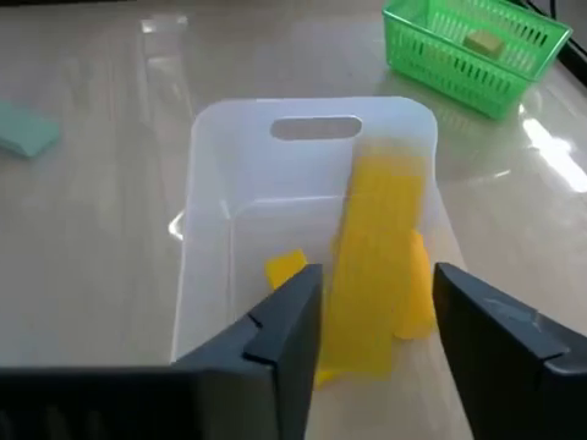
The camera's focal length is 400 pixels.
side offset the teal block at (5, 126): Left by 26.2 centimeters.
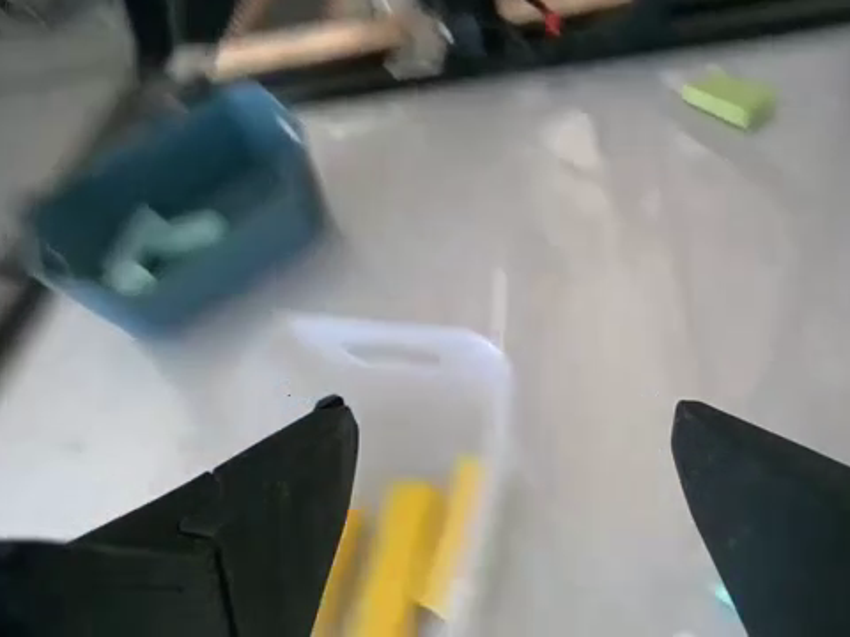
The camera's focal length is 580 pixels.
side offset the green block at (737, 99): Right by 19.5 centimeters.
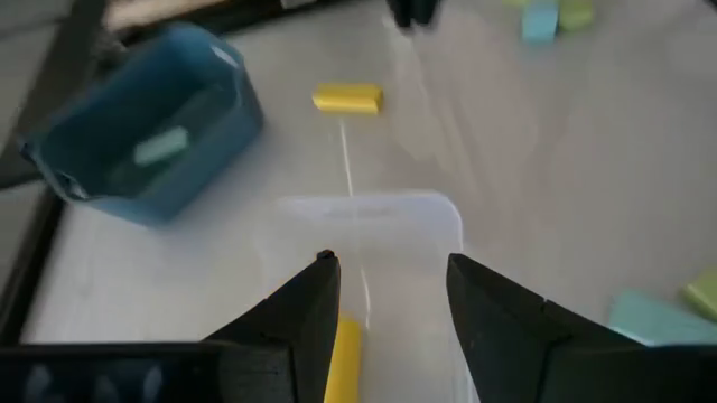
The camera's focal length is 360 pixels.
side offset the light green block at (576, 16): Right by 21.4 centimeters.
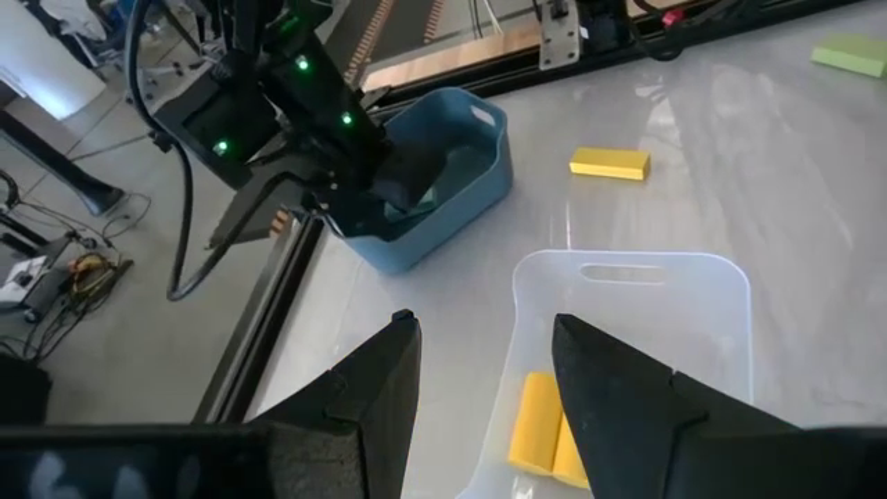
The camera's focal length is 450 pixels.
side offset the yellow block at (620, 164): Right by 15.5 centimeters.
